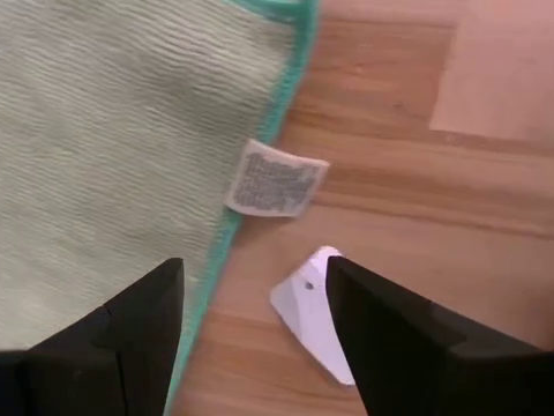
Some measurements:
<question>Tell me whether the jaws would still fall short of the green towel seen at 57,116 once pushed 84 millimetres along their axis.</question>
<answer>no</answer>
<question>fingertips to the white care tag seen at 279,177 under 21 millimetres?</question>
<answer>no</answer>
<question>In the gripper's own frame, what is the left/right and up/down move toward the green towel seen at 57,116 in millimetres? Roughly is fine. Number only. Use signs: + is right and up.</question>
<answer>(-75, 38)</answer>
